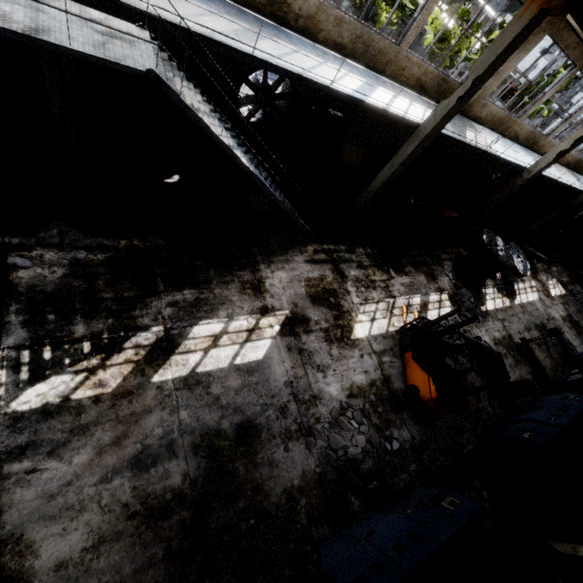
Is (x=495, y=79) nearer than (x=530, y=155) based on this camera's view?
Yes

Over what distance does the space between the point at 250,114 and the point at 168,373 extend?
910 cm

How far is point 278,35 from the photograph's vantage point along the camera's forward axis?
7.83 metres

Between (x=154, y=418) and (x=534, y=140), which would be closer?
(x=154, y=418)

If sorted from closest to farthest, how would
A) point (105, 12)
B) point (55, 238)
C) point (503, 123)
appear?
point (55, 238) < point (105, 12) < point (503, 123)

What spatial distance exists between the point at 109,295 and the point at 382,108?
9.18 m

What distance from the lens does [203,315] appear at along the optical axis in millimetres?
7324

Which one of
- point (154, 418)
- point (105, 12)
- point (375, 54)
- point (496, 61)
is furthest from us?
point (375, 54)

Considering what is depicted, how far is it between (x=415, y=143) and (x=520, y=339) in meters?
10.6

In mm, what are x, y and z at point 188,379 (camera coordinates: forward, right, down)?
(6426, -2279, 1938)

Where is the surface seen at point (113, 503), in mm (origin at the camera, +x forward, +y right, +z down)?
(4930, -3012, 3582)

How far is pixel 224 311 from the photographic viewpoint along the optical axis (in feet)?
25.1

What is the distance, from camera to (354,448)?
7.00 m

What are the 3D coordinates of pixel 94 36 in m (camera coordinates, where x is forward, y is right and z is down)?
(4.31, -2.92, -3.77)

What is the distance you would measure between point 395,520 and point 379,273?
7.91 meters

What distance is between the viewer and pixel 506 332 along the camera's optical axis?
45.4 feet

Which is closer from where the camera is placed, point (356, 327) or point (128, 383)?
point (128, 383)

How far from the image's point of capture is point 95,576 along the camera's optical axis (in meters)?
4.45

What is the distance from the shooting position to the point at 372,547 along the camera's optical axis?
17.4ft

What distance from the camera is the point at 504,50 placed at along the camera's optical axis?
7.79 metres

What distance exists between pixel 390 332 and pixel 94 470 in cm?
873

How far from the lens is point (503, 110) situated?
14.3 meters

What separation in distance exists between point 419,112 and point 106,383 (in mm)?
12678
